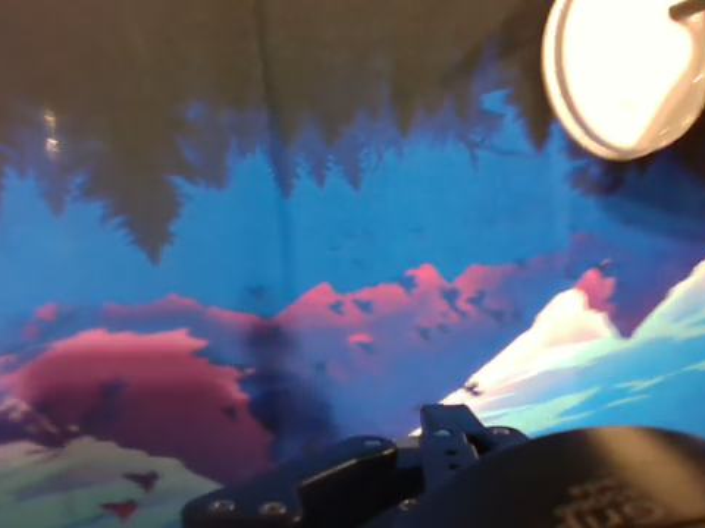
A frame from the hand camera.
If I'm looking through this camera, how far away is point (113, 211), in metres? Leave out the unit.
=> 0.374
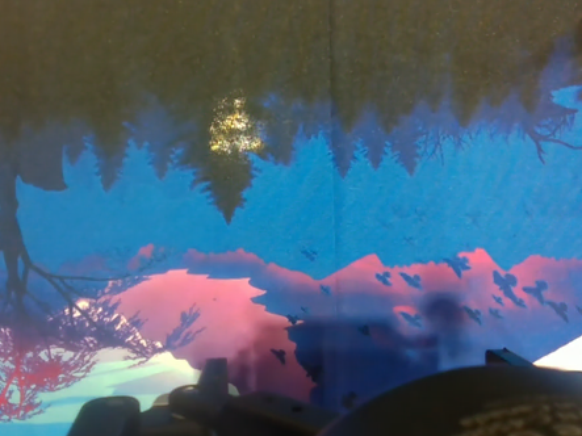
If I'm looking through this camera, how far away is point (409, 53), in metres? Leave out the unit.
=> 0.431
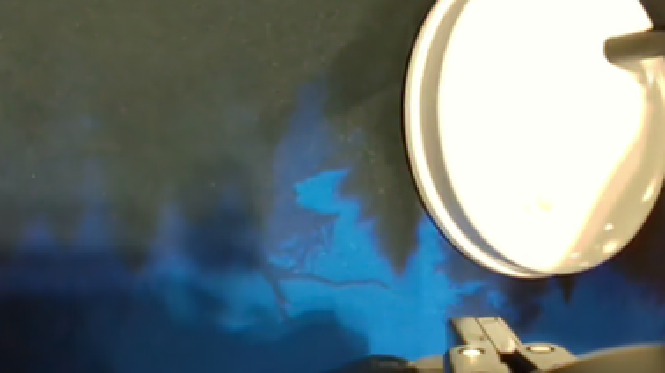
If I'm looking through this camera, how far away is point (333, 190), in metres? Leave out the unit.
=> 0.306
